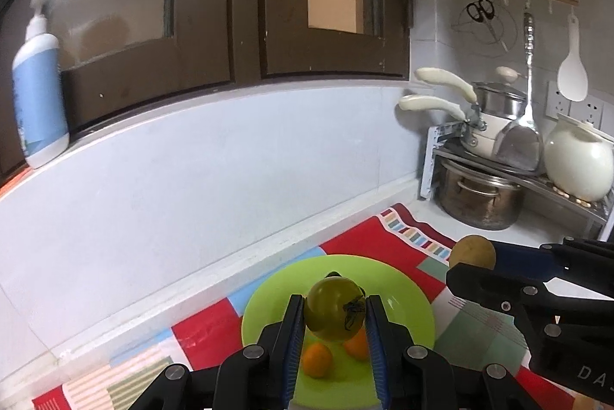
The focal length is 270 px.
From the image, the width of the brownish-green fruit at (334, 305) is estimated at 2.6 cm.
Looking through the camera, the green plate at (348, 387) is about 22.1 cm away.
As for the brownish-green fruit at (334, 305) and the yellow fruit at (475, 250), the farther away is the yellow fruit.
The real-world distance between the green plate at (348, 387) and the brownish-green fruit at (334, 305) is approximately 16.6 cm.
